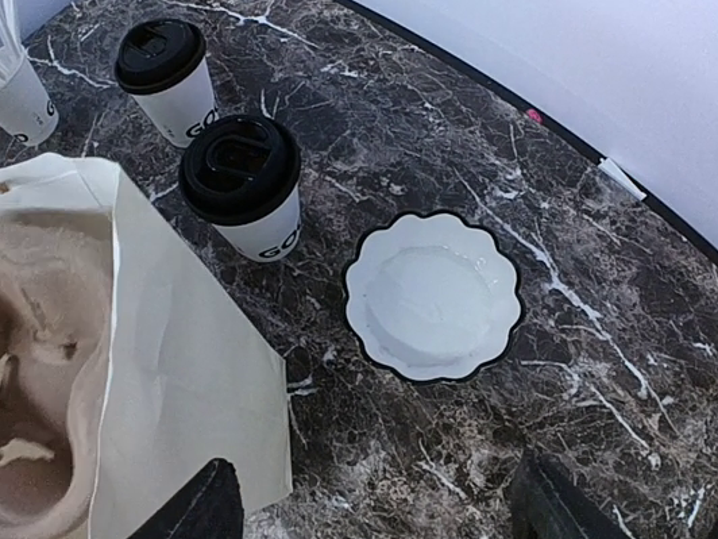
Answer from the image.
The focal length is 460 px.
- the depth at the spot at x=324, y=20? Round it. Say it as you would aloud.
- fifty-two centimetres
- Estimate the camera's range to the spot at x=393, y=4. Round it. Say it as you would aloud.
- fifty-one centimetres
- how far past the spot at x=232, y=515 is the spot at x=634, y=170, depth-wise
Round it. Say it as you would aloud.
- thirty-four centimetres
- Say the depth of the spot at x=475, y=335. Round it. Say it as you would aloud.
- thirty-six centimetres
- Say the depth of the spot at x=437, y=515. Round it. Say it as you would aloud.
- thirty-two centimetres
